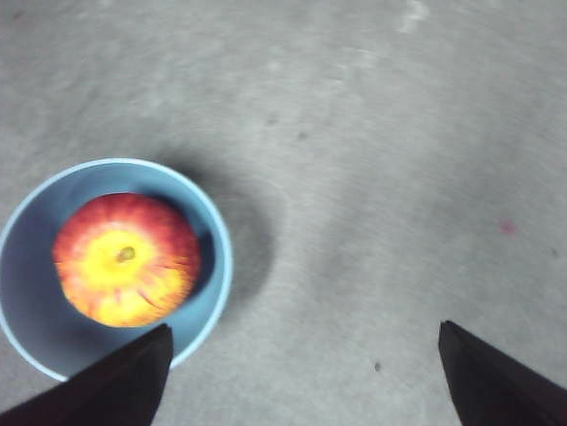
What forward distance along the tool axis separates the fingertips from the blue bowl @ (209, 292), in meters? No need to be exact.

~0.12 m

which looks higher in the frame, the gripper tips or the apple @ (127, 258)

the apple @ (127, 258)

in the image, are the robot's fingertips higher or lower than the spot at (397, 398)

higher

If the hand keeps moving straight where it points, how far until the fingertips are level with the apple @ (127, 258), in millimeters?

~99 mm

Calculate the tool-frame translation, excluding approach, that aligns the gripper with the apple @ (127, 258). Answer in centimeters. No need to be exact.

9 cm to the left, 2 cm down

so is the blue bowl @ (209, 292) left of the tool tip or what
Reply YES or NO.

YES

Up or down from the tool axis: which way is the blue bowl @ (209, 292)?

down

